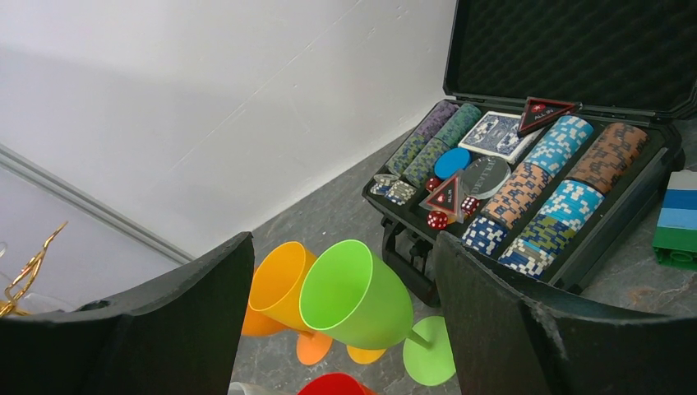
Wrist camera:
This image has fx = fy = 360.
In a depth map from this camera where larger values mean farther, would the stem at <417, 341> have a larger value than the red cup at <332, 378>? Yes.
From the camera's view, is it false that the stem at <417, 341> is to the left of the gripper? Yes.
